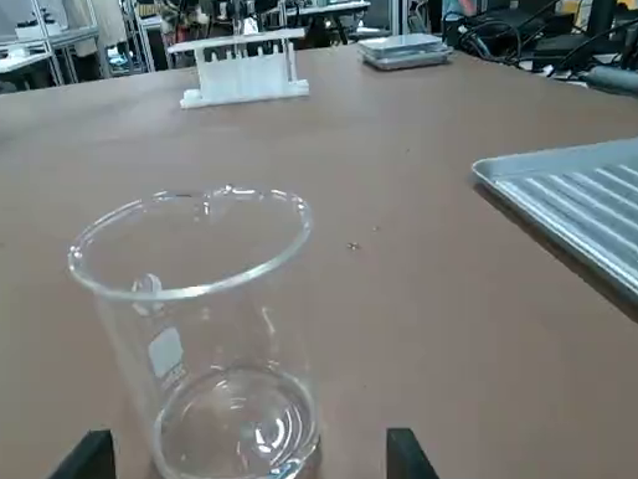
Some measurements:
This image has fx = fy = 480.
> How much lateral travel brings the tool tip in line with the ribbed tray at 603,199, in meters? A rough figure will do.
Approximately 0.24 meters to the right.
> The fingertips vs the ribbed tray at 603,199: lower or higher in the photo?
In the photo, the fingertips appear lower than the ribbed tray at 603,199.
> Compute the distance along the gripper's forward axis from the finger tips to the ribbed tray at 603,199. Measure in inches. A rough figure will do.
Approx. 8 inches.
